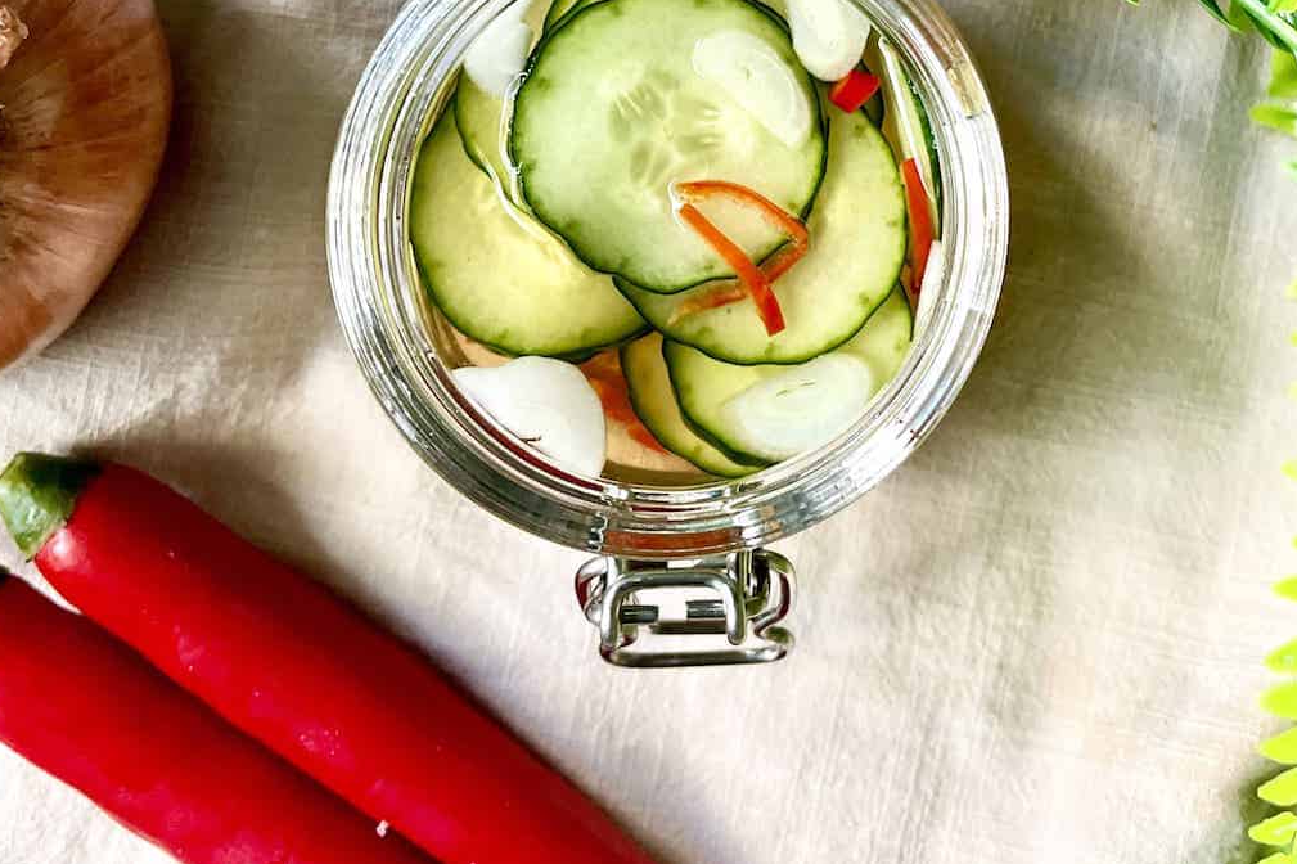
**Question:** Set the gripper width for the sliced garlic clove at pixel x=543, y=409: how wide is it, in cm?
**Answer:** 1.2 centimeters.

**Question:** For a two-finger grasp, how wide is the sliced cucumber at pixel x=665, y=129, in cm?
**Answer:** 4.1 centimeters.

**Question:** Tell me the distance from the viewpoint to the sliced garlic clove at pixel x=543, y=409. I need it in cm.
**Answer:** 33.6 centimeters.

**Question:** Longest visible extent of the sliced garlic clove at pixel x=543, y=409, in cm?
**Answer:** 2.3 centimeters.

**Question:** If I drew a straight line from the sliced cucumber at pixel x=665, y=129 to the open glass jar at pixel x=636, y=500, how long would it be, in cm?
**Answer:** 5.4 centimeters.

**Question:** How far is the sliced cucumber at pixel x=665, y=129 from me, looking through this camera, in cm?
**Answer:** 33.1 centimeters.

